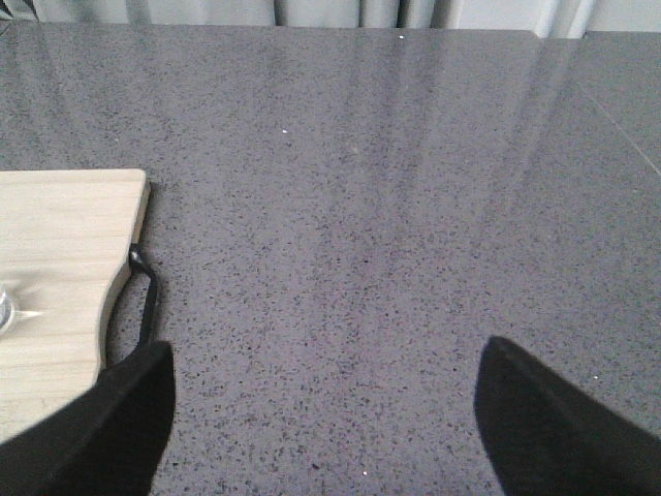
Question: Along the viewing direction, how far away is the spot at column 340, row 324? Answer in cm. Just the number.
Answer: 32.9

Question: Range to the spot at column 343, row 172? Answer in cm. Just the number.
Answer: 44.5

Question: Depth of the spot at column 242, row 124 from the viewer? Answer in cm. Just the number.
Answer: 49.0

Question: please estimate depth for the spot at column 112, row 99
Answer in cm. Just the number.
Answer: 50.8

Question: Say whether the spot at column 228, row 335 is located less than 16 cm from the camera that shot this. Return a boolean.
Answer: False

